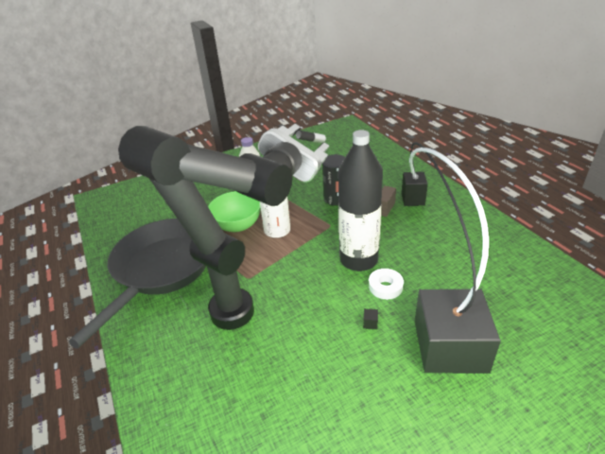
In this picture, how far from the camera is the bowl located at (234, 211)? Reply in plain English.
Estimated at 118.9 centimeters.

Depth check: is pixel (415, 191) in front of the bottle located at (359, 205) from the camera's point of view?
No

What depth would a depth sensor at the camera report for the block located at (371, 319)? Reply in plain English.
About 85.8 centimeters.

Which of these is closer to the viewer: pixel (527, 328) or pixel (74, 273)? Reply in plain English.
Pixel (527, 328), by the look of it.

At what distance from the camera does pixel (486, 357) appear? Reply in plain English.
I'd estimate 75.3 centimeters.

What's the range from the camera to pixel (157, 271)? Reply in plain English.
103.6 centimeters from the camera.

